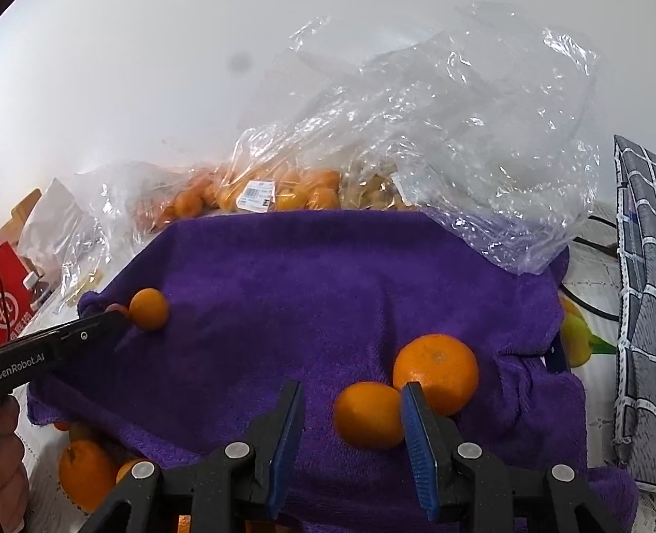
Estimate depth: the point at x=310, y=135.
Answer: ~0.353 m.
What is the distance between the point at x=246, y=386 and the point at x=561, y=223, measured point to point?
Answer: ~0.216 m.
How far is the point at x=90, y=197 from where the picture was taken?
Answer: ~0.302 m.
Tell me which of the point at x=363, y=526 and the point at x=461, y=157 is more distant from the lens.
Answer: The point at x=461, y=157.
